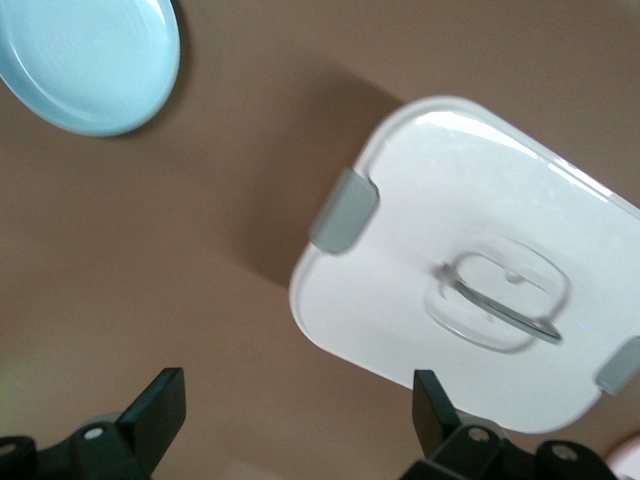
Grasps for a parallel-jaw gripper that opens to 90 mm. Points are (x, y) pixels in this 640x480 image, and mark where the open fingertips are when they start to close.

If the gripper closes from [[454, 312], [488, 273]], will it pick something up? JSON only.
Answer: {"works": false, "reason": "slips"}

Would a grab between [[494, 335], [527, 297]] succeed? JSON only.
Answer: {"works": true}

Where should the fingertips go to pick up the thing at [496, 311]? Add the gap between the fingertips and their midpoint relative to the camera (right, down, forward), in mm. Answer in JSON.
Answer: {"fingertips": [[504, 346], [535, 295]], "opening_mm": 54, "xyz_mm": [172, 68, 338]}

